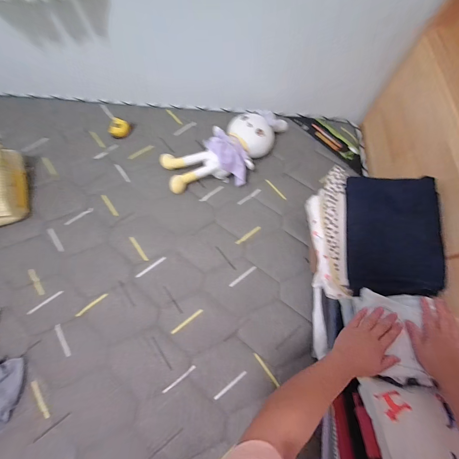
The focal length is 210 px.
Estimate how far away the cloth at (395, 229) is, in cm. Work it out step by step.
Edge pixels: (395, 179), (395, 295)
Real size ≈ 27.4 cm
Apparent size = 295 - 179 = 116 px
Distance = focal length · real size / apparent size = 210 · 27.4 / 116 = 49.6 cm
